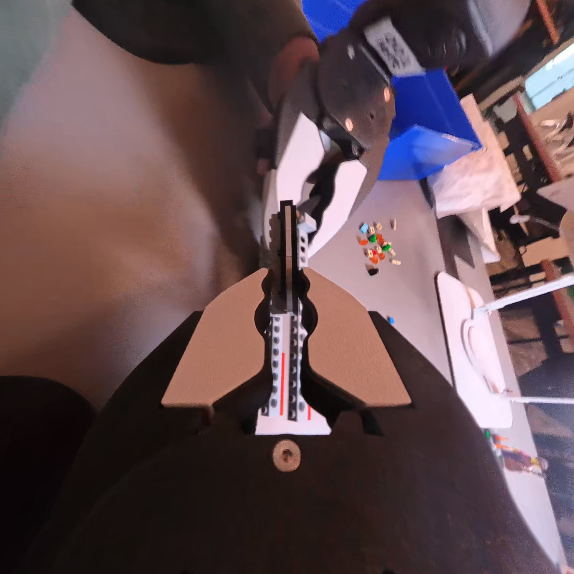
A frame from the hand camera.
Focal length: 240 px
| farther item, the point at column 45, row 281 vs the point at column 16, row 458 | point at column 45, row 281 |
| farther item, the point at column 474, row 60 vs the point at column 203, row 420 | point at column 474, row 60 |
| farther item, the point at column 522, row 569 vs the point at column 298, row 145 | point at column 298, row 145 |
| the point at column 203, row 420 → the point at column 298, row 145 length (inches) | 7 |
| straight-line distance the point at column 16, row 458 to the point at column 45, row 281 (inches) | 3 |
